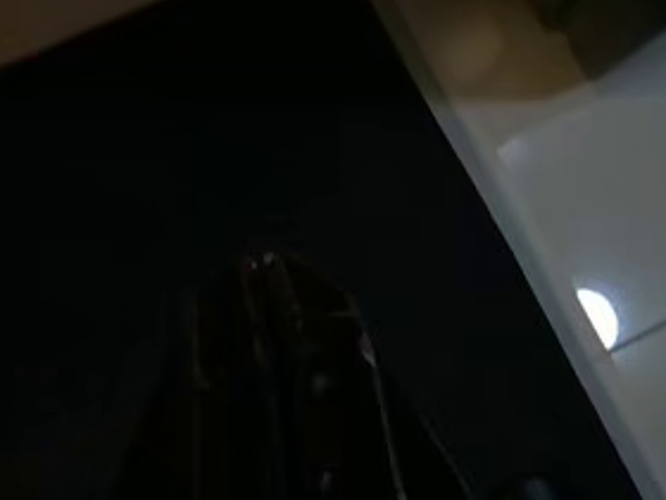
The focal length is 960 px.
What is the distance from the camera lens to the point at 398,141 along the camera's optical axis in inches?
30.80

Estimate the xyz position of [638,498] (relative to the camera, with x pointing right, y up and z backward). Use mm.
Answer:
(221, -180, -752)

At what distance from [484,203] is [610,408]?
0.18m

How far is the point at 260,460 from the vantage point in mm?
80

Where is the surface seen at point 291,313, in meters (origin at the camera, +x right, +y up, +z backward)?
(-0.004, -0.006, -0.088)

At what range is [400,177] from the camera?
774mm

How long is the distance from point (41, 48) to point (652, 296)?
527 millimetres

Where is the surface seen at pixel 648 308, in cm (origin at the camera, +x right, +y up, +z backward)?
(24.0, -4.2, -78.2)

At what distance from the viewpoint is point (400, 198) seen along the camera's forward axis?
0.77 metres

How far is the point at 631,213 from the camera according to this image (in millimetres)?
799

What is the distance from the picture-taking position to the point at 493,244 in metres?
0.78

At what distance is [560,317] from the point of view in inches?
30.22

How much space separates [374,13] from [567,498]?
0.41 meters

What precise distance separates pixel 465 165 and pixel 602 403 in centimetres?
20.6

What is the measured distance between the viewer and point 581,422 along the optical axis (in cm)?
75.5

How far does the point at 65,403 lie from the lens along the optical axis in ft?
2.31
